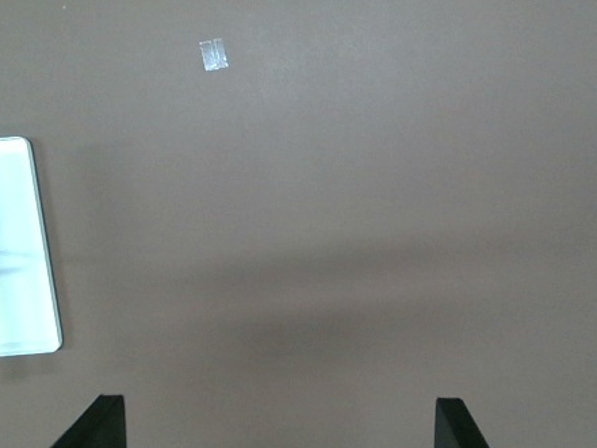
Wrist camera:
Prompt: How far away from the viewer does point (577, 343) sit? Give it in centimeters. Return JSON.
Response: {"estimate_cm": 59}

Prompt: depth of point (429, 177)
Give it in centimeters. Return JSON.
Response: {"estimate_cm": 56}

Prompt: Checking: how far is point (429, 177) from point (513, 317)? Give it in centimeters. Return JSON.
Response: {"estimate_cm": 19}

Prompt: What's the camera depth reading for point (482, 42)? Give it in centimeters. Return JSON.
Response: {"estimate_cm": 54}

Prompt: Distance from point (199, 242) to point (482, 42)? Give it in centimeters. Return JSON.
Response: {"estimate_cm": 37}

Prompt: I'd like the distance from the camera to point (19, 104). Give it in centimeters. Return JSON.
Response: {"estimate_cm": 56}

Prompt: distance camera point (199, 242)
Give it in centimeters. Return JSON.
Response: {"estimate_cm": 58}

